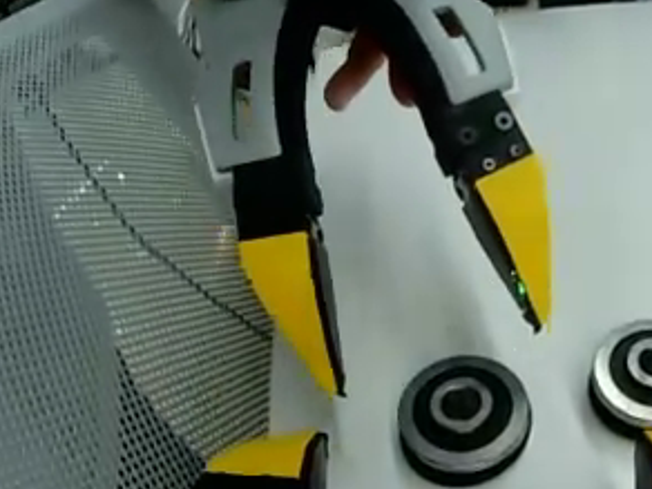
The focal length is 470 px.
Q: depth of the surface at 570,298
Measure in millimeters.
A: 174
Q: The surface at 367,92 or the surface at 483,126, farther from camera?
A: surface at 367,92
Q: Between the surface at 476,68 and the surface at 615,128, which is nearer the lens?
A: surface at 476,68
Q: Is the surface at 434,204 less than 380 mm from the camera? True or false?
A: true
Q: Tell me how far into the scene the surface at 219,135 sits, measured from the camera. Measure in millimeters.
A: 138
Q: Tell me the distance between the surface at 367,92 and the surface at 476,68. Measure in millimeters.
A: 283
